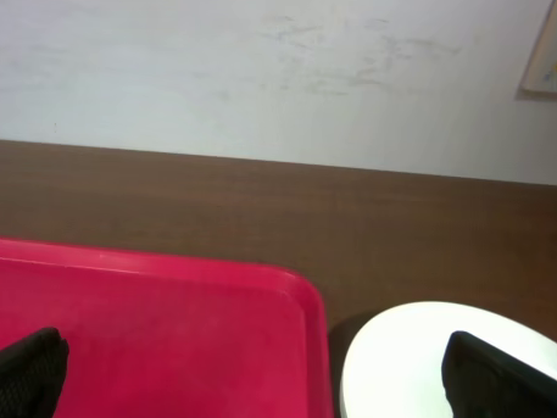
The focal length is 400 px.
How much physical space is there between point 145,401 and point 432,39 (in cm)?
53.9

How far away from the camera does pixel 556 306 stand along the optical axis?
1.277 feet

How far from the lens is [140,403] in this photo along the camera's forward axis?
25.3 centimetres

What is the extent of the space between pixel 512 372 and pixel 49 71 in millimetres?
661

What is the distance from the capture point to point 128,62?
55.3 cm

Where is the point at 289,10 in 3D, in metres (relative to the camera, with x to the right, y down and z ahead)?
(0.014, -0.263, 0.520)

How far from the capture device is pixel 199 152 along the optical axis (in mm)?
623

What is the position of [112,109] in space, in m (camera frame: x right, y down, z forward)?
(-0.254, -0.153, 0.588)

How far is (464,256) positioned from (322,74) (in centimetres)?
30.3

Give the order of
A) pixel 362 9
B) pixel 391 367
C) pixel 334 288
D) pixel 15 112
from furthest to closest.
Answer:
pixel 15 112, pixel 362 9, pixel 334 288, pixel 391 367

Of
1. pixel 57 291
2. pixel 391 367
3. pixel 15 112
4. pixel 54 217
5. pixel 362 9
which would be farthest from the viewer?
pixel 15 112

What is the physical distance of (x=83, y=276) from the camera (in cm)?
35.0

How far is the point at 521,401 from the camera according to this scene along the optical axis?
2.82 inches

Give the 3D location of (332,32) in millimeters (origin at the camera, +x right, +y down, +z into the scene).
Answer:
(72, -238, 533)

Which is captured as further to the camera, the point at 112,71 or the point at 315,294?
the point at 112,71

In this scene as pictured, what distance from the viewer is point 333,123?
59.7cm

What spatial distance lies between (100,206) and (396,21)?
1.468 ft

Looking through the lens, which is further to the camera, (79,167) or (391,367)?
(79,167)

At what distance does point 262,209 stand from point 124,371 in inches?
10.41

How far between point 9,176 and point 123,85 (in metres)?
0.202

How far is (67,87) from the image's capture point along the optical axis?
22.48 inches

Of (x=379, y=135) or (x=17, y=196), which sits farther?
(x=379, y=135)

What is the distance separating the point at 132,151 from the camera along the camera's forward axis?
612 mm
